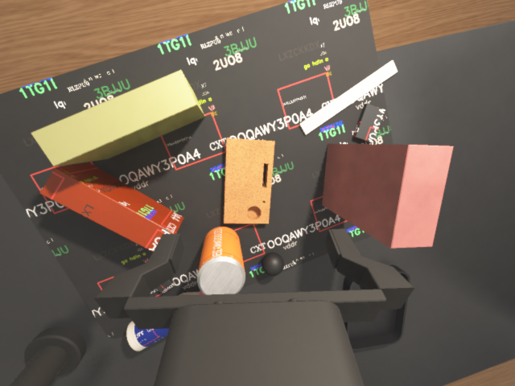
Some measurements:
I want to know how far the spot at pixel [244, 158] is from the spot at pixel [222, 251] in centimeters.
15.7
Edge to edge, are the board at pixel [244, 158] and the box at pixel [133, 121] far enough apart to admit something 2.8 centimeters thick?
Yes
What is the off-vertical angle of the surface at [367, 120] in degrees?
89
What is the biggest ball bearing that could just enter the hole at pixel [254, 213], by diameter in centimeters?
2.6
